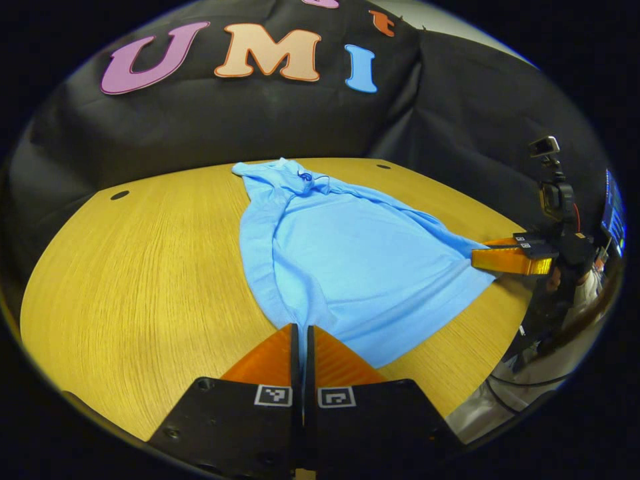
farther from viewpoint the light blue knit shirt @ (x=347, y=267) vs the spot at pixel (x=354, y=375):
light blue knit shirt @ (x=347, y=267)
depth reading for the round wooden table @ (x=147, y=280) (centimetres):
16.9
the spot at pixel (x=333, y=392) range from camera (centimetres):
6.3
